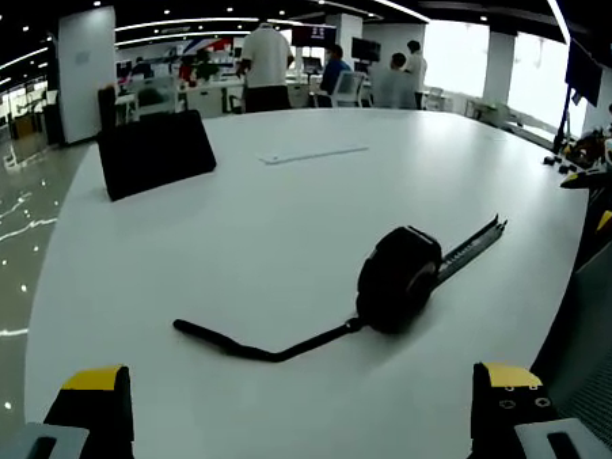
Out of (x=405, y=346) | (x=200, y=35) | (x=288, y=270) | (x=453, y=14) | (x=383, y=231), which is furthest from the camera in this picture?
(x=200, y=35)

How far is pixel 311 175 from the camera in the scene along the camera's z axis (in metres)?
0.525

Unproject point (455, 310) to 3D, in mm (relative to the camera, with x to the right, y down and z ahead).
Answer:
(154, 85, 263)

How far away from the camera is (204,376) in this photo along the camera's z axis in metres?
0.203

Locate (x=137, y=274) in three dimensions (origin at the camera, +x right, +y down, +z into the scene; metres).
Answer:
(-0.197, 0.053, 0.294)

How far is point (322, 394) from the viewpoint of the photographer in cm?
19.6

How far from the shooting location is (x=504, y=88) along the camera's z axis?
4144 mm

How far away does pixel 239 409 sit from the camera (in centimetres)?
18.2

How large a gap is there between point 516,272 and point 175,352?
406mm

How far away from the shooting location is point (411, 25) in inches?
206.26

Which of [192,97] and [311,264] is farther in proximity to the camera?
[192,97]

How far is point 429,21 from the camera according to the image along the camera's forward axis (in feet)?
15.734

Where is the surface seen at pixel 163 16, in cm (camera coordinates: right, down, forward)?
(-317.0, -459.0, 443.8)

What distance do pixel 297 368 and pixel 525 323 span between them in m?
0.248

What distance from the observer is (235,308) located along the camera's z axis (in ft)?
0.874

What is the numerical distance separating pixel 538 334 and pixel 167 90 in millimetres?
3364

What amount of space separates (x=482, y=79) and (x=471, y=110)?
0.842 m

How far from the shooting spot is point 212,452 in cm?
15.0

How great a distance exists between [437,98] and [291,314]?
606.3 cm

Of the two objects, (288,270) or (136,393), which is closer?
(136,393)

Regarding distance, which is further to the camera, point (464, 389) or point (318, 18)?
point (318, 18)

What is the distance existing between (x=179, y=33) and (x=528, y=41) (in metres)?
7.387

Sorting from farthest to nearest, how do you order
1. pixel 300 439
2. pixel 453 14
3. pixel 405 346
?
pixel 453 14
pixel 405 346
pixel 300 439
